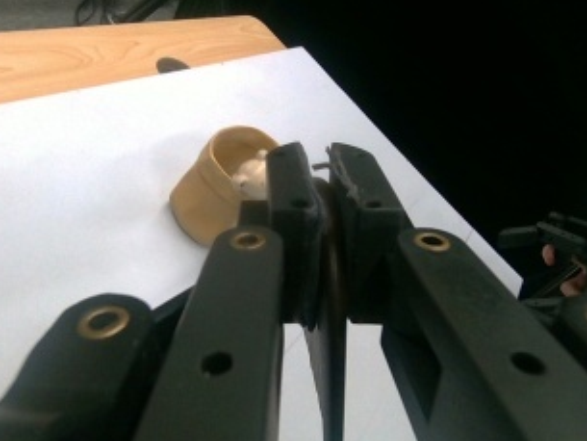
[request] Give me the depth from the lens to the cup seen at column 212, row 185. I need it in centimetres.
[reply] 31.6 centimetres
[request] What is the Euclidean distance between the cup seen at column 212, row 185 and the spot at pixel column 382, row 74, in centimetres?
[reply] 99.1 centimetres
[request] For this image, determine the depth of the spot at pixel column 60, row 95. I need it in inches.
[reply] 14.3 inches
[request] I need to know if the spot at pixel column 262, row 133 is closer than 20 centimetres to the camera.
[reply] no
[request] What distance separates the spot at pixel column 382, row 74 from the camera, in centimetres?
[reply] 117.4 centimetres
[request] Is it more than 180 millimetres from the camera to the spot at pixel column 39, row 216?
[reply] yes
